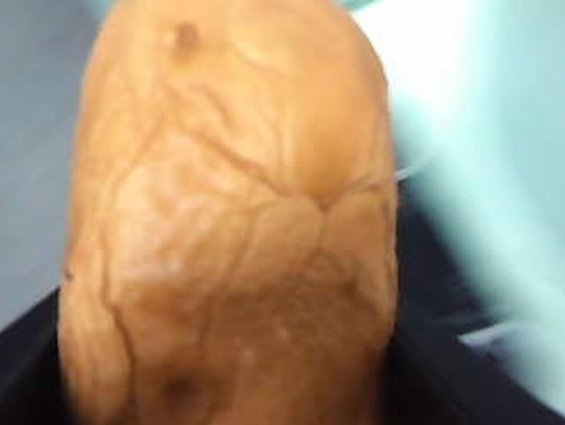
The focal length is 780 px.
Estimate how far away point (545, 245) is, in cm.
27.6
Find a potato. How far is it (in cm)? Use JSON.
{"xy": [227, 290], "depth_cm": 8.6}
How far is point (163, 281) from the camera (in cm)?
8.6
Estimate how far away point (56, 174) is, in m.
0.310
